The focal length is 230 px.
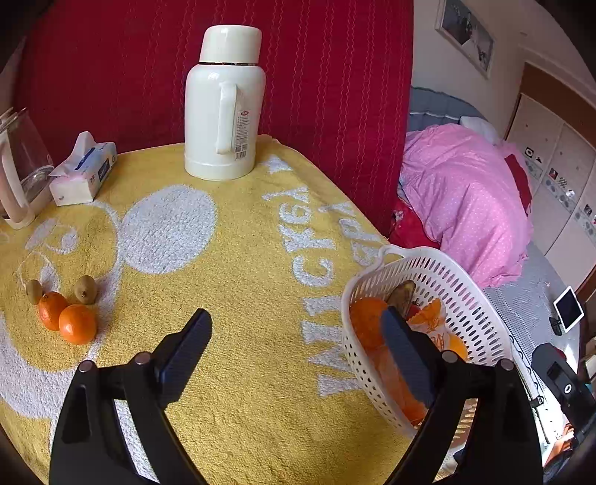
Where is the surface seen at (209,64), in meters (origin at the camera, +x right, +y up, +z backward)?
(-0.115, 0.244, -0.220)

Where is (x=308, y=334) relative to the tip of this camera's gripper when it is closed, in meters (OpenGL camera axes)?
(0.012, -0.044, -0.065)

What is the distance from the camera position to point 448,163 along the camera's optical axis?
3.041 feet

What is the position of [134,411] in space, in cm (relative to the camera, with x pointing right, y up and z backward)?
(-4.7, -4.8, -4.1)

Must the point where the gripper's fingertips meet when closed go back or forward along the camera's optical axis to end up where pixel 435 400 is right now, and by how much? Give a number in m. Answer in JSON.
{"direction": "back", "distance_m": 0.080}

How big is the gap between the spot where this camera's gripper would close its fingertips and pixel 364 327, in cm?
5.8

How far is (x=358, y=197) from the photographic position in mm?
978

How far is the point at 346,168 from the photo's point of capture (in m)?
0.881

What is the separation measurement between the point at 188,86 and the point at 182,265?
0.249m

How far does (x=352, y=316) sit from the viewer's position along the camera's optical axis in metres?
0.158

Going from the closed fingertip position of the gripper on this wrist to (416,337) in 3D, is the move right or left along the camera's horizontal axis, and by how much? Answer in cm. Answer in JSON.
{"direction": "right", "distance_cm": 5.0}

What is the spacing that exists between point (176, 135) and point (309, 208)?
563mm

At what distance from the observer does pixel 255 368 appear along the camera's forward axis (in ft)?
0.541

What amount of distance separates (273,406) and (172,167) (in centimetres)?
37.1

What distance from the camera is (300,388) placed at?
0.159m

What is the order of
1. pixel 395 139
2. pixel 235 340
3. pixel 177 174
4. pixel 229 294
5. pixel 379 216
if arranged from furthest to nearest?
pixel 379 216 → pixel 395 139 → pixel 177 174 → pixel 229 294 → pixel 235 340

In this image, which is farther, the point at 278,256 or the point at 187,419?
the point at 278,256

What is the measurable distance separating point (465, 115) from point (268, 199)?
1.956 m

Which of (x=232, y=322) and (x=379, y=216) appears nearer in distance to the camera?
(x=232, y=322)

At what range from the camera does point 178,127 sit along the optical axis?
1.906 ft

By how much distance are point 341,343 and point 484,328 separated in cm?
15.9

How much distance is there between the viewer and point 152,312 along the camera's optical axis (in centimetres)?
17.3

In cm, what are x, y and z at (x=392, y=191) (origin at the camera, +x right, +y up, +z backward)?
(48.0, 27.3, -104.9)

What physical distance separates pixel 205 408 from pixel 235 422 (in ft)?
0.082

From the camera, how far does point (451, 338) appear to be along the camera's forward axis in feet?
0.581

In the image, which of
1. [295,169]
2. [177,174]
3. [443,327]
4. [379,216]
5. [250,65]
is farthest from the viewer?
[379,216]
